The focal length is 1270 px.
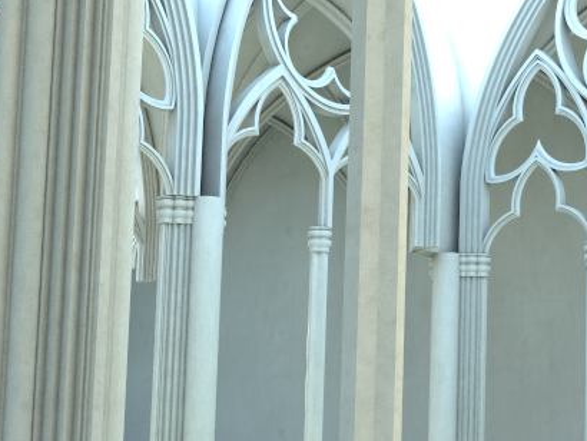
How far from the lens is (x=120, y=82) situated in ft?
16.2

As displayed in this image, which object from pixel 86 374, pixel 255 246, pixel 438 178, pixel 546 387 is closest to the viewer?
pixel 86 374

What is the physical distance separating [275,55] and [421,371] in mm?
8543

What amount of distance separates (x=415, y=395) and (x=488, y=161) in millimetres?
6429

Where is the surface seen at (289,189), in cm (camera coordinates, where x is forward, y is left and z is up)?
(2238, 8, 53)

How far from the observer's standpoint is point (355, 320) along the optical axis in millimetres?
3641

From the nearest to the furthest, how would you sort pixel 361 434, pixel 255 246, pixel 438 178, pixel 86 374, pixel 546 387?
pixel 361 434, pixel 86 374, pixel 438 178, pixel 546 387, pixel 255 246

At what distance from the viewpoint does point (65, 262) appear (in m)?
4.70

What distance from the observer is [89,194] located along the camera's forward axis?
4.73 m

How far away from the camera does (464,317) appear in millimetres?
13968

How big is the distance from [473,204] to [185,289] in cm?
418

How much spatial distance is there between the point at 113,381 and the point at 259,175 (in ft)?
59.5

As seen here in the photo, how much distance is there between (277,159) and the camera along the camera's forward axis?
22.7 metres

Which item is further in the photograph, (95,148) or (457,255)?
(457,255)

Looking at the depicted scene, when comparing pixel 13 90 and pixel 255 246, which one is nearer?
pixel 13 90

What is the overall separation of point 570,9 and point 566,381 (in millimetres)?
6095

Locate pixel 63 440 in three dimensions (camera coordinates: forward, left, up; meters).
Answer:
(4.55, 0.84, -0.80)

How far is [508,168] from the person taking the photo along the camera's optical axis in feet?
63.0

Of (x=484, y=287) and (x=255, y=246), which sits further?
(x=255, y=246)

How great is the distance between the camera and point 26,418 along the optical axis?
4582mm

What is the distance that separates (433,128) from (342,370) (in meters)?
10.4

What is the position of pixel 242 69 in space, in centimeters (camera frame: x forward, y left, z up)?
(1709, 69, 199)

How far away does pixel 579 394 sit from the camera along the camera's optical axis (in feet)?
58.3
